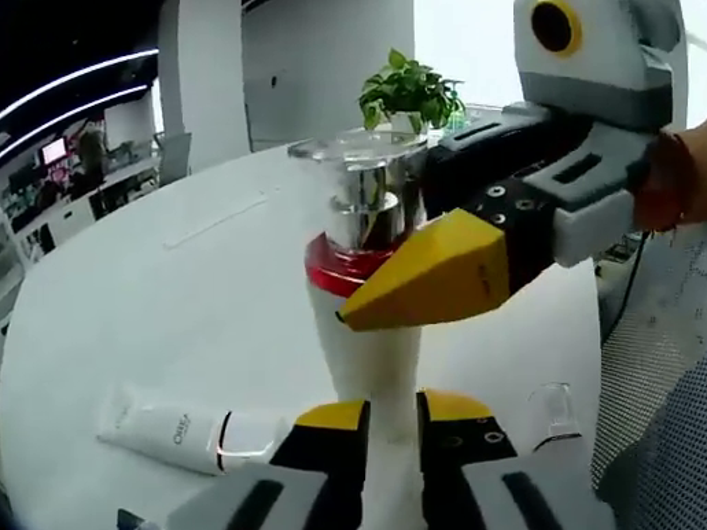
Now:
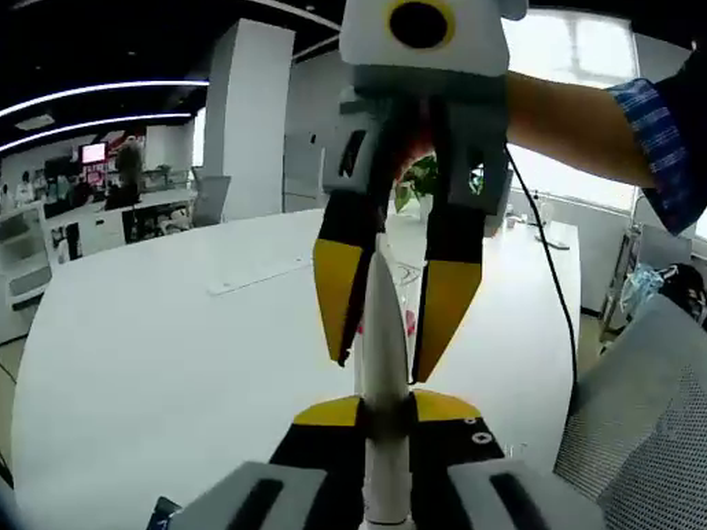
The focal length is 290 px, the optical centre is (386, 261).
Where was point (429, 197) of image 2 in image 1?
[401, 115]
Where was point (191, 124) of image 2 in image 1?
[148, 95]
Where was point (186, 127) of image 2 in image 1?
[143, 99]
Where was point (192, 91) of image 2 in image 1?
[144, 61]
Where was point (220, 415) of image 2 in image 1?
[175, 390]
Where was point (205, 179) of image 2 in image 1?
[166, 142]
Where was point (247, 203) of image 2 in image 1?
[214, 157]
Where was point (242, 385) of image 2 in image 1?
[198, 346]
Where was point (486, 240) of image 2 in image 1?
hidden
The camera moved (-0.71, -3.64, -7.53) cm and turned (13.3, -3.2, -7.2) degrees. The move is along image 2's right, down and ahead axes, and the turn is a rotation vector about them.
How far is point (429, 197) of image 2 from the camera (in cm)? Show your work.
In image 1: (401, 115)
Lens distortion: too large to triangulate
Estimated depth ≈ 113.7 cm
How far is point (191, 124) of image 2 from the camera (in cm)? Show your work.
In image 1: (148, 95)
Lens distortion: too large to triangulate
Estimated depth ≈ 431.7 cm
